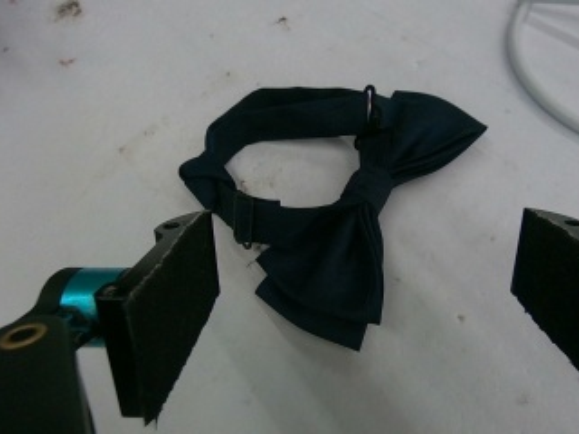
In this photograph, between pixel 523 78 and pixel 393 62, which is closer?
pixel 523 78

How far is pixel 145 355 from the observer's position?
0.070m

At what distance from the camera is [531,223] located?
0.090 meters

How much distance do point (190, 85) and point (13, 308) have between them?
0.452 feet

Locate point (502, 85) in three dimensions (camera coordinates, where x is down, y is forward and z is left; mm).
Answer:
(-64, 183, -104)

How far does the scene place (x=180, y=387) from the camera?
0.151 meters

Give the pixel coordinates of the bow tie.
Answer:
(330, 245)

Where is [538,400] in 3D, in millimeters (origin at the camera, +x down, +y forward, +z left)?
(61, 123, -83)

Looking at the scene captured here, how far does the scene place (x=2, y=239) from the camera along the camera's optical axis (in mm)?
201

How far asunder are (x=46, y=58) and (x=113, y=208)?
13.7 centimetres

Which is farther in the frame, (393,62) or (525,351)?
(393,62)

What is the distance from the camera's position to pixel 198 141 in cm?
20.5

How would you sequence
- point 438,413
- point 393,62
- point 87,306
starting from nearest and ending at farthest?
point 87,306 < point 438,413 < point 393,62

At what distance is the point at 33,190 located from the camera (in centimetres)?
21.2

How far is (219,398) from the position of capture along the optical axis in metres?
0.146

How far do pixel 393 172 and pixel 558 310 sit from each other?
8.6cm

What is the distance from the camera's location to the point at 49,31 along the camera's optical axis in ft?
0.907

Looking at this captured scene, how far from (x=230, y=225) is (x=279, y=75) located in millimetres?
94
